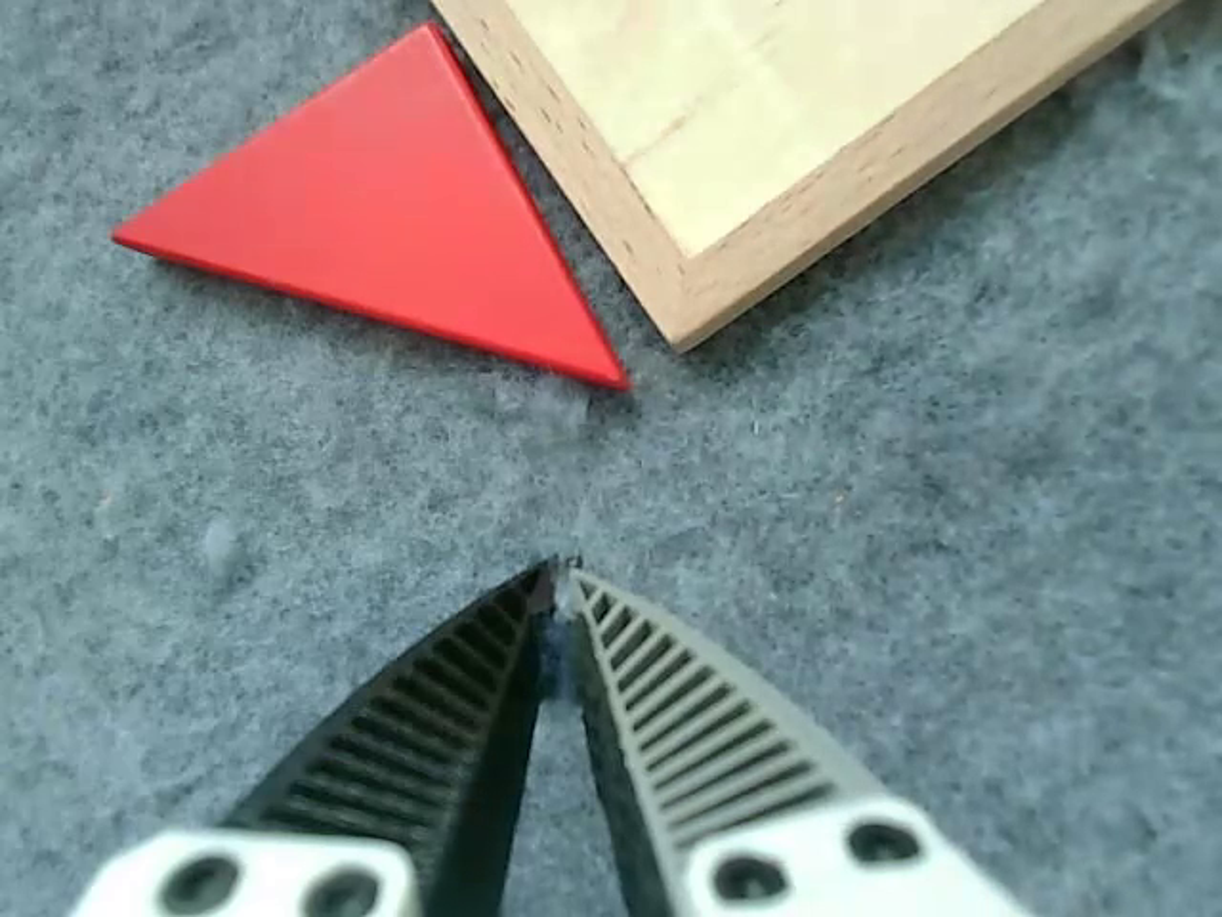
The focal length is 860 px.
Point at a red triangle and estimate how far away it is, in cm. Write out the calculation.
Pixel: (379, 205)
Edge pixels: (368, 315), (446, 43)
Span in pixels = √((446 - 368)² + (315 - 43)²) = 283 px
True span ≈ 4.6 cm
Depth = focal length × true span / span in pixels = 860 × 4.6 / 283 = 14.0 cm
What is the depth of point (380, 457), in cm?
14.8
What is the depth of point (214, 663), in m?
0.153
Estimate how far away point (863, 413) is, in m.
0.131
